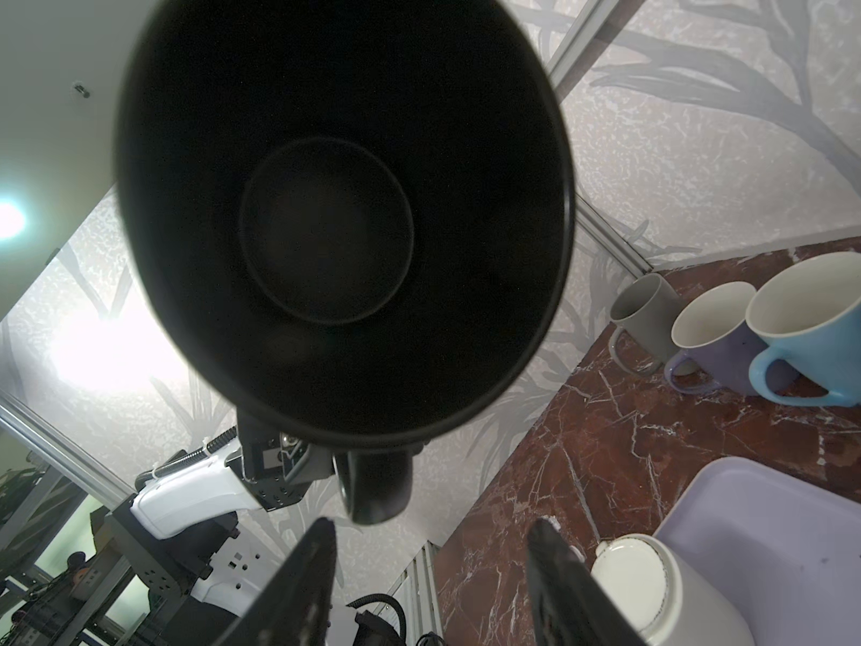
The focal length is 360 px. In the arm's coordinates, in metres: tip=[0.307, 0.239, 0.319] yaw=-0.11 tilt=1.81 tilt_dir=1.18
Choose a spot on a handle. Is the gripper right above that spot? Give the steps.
Handle: pixel (770, 355)
Where the gripper would land: (420, 533)
Offset right in the picture ≈ 0.197 m
Offset up in the picture ≈ 0.203 m
Picture right, in the arm's axes = (cos(yaw), sin(yaw)) = (cos(-0.11), sin(-0.11)) = (0.994, -0.110)
Picture up, in the arm's axes = (-sin(yaw), cos(yaw)) = (0.110, 0.994)
Move = offset right * picture right + offset up * picture up = 0.197 * (0.994, -0.110) + 0.203 * (0.110, 0.994) = (0.218, 0.180) m
Target = tip + move = (0.307, 0.239) + (0.218, 0.180) = (0.525, 0.419) m
Length of the move = sqrt(0.218^2 + 0.180^2) = 0.283 m
Lined up (within 0.02 m)? 0.283 >= 0.02, so no
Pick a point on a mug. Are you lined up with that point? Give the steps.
Mug: pixel (806, 310)
Where the gripper would land: (420, 533)
Offset right in the picture ≈ 0.252 m
Offset up in the picture ≈ 0.221 m
Picture right, in the arm's axes = (cos(yaw), sin(yaw)) = (cos(-0.11), sin(-0.11)) = (0.994, -0.110)
Picture up, in the arm's axes = (-sin(yaw), cos(yaw)) = (0.110, 0.994)
Move = offset right * picture right + offset up * picture up = 0.252 * (0.994, -0.110) + 0.221 * (0.110, 0.994) = (0.275, 0.192) m
Target = tip + move = (0.307, 0.239) + (0.275, 0.192) = (0.582, 0.431) m
Length of the move = sqrt(0.275^2 + 0.192^2) = 0.335 m
Lined up (within 0.02 m)? 0.335 >= 0.02, so no
